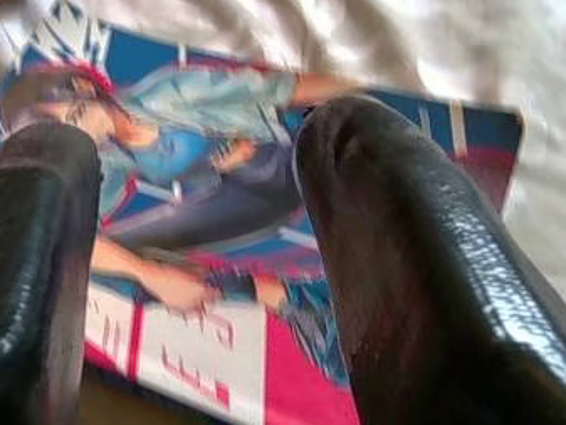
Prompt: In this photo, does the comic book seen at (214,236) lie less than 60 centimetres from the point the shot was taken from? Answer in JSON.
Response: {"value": true}

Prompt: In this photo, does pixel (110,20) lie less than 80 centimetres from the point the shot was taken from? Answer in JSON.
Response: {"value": true}

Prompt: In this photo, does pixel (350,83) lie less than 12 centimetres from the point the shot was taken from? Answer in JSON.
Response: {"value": false}

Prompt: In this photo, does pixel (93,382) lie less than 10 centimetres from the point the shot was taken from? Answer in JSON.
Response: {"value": false}

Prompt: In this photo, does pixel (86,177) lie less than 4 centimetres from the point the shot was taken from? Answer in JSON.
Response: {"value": false}

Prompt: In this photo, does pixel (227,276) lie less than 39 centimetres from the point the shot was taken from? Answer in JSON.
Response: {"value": true}

